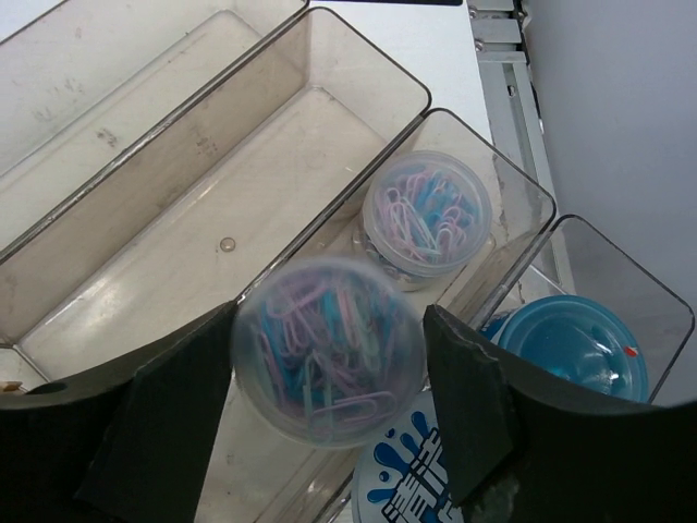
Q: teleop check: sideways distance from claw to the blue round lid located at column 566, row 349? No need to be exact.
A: Around 10cm right.
